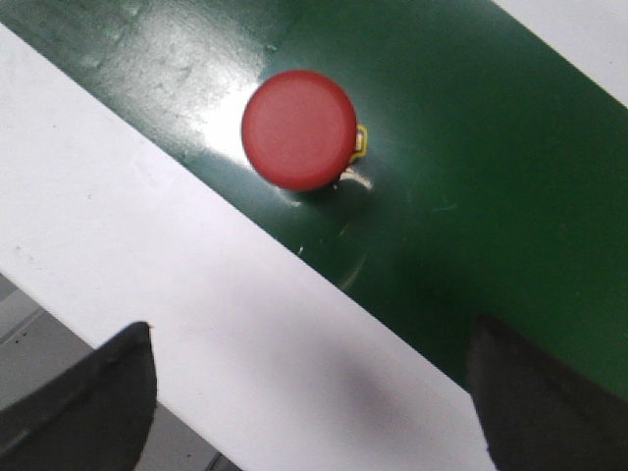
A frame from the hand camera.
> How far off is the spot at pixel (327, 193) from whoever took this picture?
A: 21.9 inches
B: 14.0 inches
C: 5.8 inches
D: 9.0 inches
D
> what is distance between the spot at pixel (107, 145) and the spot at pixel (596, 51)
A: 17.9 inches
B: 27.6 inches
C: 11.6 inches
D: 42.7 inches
C
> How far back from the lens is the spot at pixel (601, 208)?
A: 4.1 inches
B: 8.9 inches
B
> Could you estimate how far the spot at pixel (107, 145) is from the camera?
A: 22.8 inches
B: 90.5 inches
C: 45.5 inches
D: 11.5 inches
D
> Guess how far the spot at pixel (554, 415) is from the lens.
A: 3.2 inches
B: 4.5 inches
A
